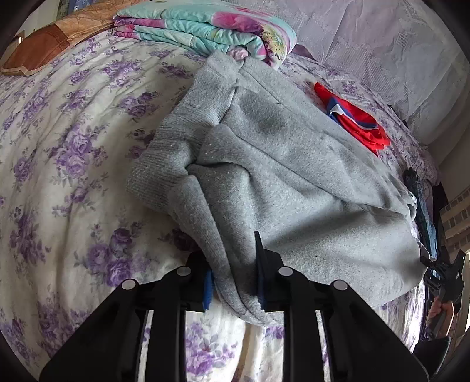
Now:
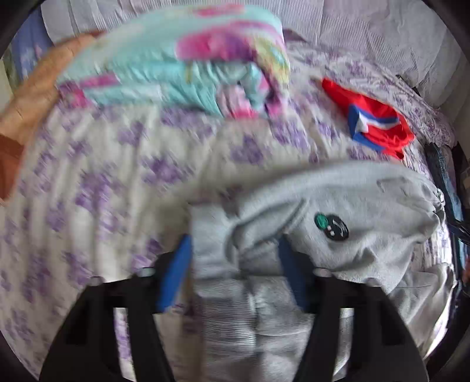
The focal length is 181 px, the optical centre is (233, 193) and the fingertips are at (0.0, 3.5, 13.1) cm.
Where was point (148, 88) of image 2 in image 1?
[184, 35]
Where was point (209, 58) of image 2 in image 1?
[231, 27]
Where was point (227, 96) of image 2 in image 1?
[235, 52]
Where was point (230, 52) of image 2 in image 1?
[246, 26]
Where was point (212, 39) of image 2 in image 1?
[238, 17]
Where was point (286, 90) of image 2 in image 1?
[277, 59]
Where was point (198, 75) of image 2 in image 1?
[220, 35]
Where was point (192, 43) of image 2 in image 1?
[225, 16]
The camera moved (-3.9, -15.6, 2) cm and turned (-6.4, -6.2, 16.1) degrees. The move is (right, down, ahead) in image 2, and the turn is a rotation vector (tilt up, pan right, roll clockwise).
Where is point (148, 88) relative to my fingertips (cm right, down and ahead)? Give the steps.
Match in image 1: (184, 35)
Lens distortion: too large to triangulate
Estimated depth ~ 21.3 cm
Right of the camera ~ -12.5 cm
Down from the camera ~ -15.5 cm
Offset = (right, down, depth) - fingertips = (-12.5, -15.5, 21.3) - (0.0, 3.5, 13.1) = (-12.5, -19.0, 8.2) cm
Is that point where the fingertips would close? no
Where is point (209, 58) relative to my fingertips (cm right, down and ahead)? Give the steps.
Match in image 1: (231, 27)
Lens distortion: too large to triangulate
Estimated depth ~ 18.1 cm
Right of the camera ~ -3.1 cm
Down from the camera ~ -17.0 cm
Offset = (right, down, depth) - fingertips = (-3.1, -17.0, 18.1) - (0.0, 3.5, 13.1) = (-3.1, -20.5, 5.0) cm
Is that point where the fingertips would close? no
